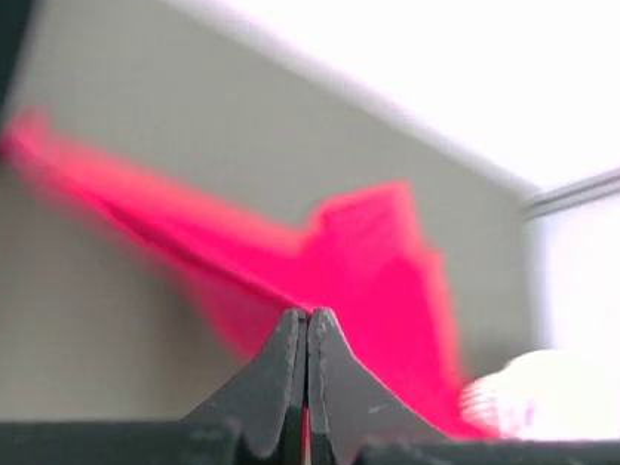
Question: which is nearer, the surface at [55, 314] or the surface at [545, 288]
Answer: The surface at [55, 314]

Question: What distance is there between the surface at [55, 314] and the surface at [545, 288]?
Answer: 832mm

Question: Tell which is farther away: the surface at [223, 89] or the surface at [128, 403].
Answer: The surface at [223, 89]

